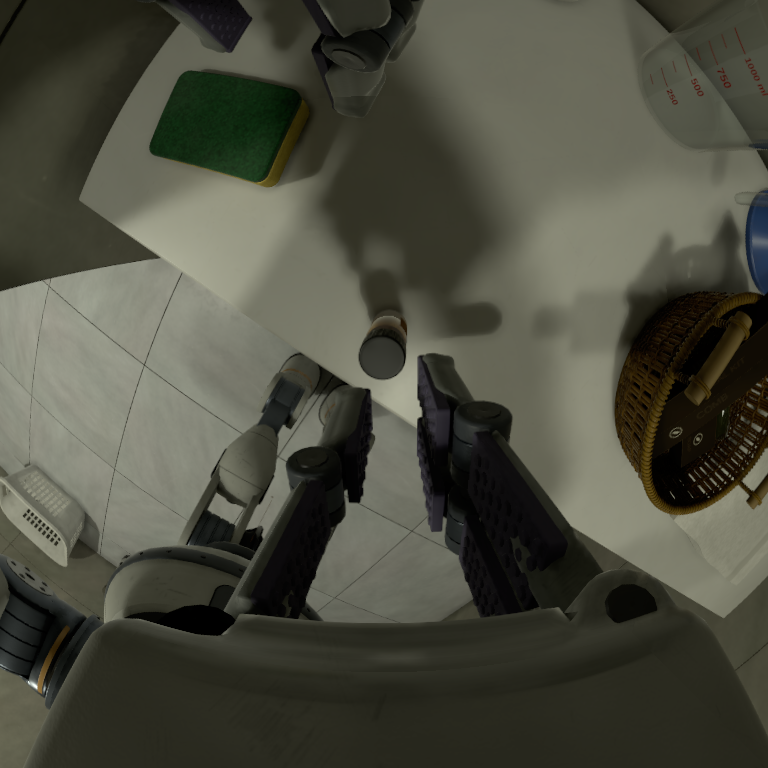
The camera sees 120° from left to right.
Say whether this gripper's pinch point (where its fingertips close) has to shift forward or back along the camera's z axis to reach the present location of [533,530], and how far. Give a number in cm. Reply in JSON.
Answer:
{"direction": "back", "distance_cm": 7.7}

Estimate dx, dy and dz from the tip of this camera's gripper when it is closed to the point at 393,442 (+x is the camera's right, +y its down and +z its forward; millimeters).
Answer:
(29, 185, 1124)

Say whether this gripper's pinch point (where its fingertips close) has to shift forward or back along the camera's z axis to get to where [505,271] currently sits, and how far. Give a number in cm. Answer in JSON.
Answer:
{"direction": "forward", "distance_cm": 10.8}

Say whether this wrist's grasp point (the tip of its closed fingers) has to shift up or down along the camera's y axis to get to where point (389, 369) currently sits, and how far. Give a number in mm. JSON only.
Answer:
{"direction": "up", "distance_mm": 24}

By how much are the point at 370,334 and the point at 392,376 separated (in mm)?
25

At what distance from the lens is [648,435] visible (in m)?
0.208

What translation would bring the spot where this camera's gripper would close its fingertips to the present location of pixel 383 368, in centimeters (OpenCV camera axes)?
(-0.4, -2.4, 6.0)

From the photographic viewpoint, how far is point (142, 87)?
178 mm

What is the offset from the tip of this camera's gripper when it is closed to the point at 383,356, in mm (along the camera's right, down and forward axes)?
(-4, -30, 58)

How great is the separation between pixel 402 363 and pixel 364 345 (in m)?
0.022

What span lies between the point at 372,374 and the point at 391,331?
0.083 ft

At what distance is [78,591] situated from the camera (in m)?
1.335

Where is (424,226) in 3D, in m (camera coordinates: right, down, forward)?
(0.027, -0.104, 0.227)

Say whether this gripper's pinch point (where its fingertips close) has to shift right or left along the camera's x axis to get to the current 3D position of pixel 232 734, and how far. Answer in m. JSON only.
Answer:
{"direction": "left", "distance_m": 0.018}

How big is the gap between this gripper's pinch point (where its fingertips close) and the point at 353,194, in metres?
0.169

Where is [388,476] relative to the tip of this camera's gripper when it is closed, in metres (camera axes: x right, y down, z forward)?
(0.012, 0.321, 1.178)

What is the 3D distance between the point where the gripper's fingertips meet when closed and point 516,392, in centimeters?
17.2

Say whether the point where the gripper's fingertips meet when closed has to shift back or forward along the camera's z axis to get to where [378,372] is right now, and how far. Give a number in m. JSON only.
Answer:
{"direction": "forward", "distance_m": 0.061}

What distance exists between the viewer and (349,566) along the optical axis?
1501mm

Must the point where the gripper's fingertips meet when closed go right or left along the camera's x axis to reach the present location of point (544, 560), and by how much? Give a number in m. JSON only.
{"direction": "right", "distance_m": 0.021}
